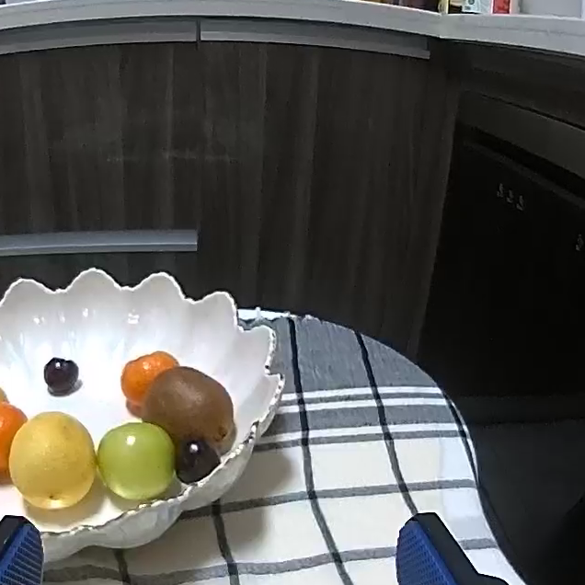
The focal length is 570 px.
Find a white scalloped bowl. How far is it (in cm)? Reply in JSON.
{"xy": [100, 315], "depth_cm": 47.2}
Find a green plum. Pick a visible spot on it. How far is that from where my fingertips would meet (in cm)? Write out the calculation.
Where the fingertips would meet: at (223, 525), depth ≈ 12.9 cm
Green plum: at (137, 460), depth ≈ 32.4 cm
Forward = object depth - fingertip depth = 32.4 - 12.9 = 19.5 cm
Right of the fingertips ≈ -4.8 cm
Down from the fingertips ≈ 1.6 cm
Total distance = sqrt(forward^2 + right^2 + down^2) = sqrt(19.5^2 + (-4.8)^2 + 1.6^2) = 20.1 cm
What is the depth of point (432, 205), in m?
0.88
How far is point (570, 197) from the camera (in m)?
0.50
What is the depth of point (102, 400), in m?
0.43
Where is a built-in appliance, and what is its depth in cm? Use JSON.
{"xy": [579, 288], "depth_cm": 50.2}
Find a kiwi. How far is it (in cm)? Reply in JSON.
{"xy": [189, 403], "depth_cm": 35.2}
